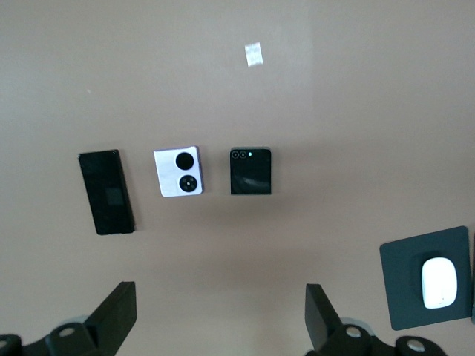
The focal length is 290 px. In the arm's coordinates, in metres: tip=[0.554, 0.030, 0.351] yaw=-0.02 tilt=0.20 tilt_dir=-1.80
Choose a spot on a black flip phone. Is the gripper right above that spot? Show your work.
Black flip phone: pixel (101, 167)
Spot straight below the gripper: (242, 160)
Gap right in the picture ≈ -0.247 m
Gap up in the picture ≈ -0.009 m
Picture right, in the arm's axes = (cos(yaw), sin(yaw)) = (cos(-0.02), sin(-0.02)) = (1.000, -0.020)
Picture up, in the arm's axes = (-sin(yaw), cos(yaw)) = (0.020, 1.000)
Move = gap right × picture right + gap up × picture up = -0.247 × (1.000, -0.020) + (-0.009) × (0.020, 1.000) = (-0.247, -0.004) m
Target = tip + move = (0.554, 0.030) + (-0.247, -0.004) = (0.307, 0.026) m
Distance to move = √((-0.247)² + (-0.004)²) = 0.247 m
Lined up (within 0.02 m)? 0.247 ≥ 0.02, so no
